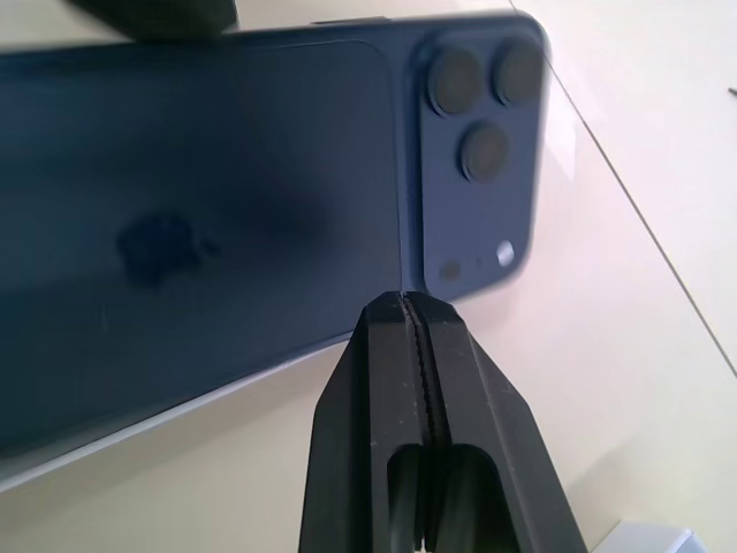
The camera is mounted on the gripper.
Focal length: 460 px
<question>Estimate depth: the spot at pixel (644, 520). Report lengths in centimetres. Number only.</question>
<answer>17.7</answer>
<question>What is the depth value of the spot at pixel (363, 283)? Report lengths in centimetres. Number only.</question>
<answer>11.8</answer>
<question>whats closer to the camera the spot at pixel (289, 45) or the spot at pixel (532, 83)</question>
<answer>spot at pixel (289, 45)</answer>
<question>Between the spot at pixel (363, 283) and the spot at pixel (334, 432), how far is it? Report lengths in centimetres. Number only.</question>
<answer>5.9</answer>
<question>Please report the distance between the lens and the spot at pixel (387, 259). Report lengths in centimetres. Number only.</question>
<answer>12.1</answer>
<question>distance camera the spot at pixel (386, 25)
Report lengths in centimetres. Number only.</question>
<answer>10.5</answer>
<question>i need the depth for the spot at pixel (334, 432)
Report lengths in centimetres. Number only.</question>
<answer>6.1</answer>
